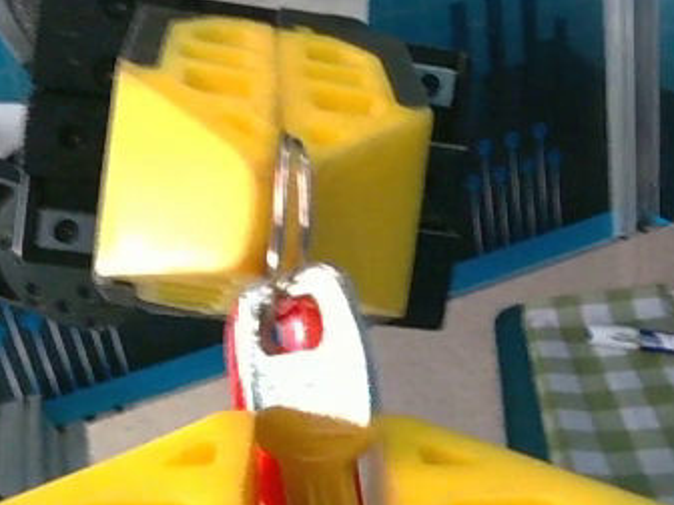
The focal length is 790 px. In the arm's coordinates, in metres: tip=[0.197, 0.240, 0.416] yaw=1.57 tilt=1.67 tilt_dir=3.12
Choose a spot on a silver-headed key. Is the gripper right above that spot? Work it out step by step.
Silver-headed key: at (311, 345)
Spot straight below the gripper: (317, 453)
Error right in the image: about 0.001 m
Error up in the image: about 0.001 m
Image right, in the arm's axes = (cos(yaw), sin(yaw)) = (cos(1.57), sin(1.57)) = (0.001, 1.000)
Image up, in the arm's axes = (-sin(yaw), cos(yaw)) = (-1.000, 0.001)
Move = error right * image right + error up * image up = 0.001 * (0.001, 1.000) + 0.001 * (-1.000, 0.001) = (-0.001, 0.001) m
Goal = tip + move = (0.197, 0.240) + (-0.001, 0.001) = (0.196, 0.241) m
Length of the move = sqrt((-0.001)^2 + 0.001^2) = 0.001 m
Lined up (within 0.02 m)? 0.001 < 0.02, so yes
